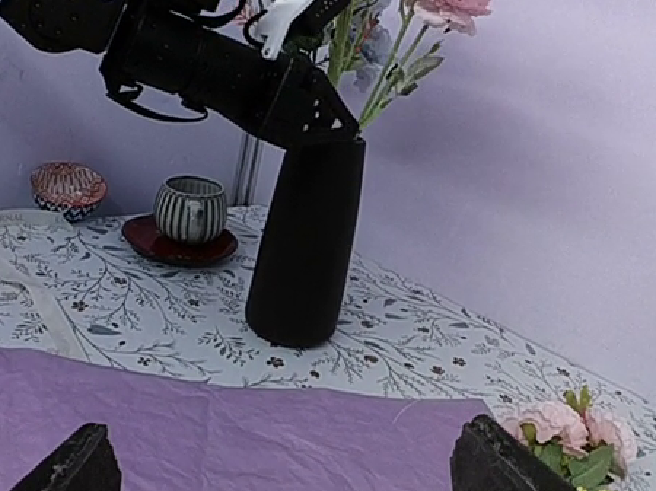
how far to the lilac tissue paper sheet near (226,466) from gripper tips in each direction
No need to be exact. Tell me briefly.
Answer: Roughly 38mm to the left, 221mm down and 141mm forward.
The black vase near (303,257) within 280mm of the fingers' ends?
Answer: No.
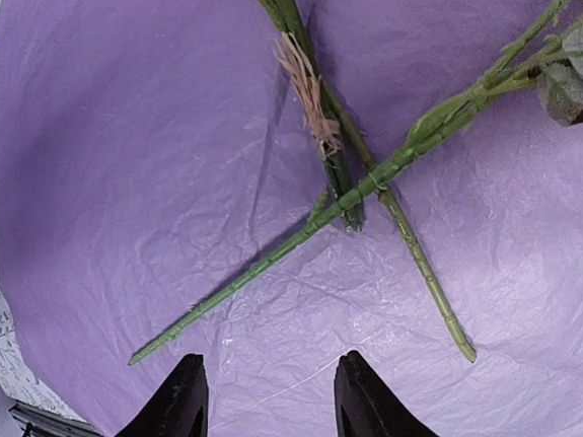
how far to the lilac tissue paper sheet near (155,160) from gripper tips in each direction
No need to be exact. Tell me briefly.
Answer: Roughly 57mm to the left, 29mm up and 98mm forward.
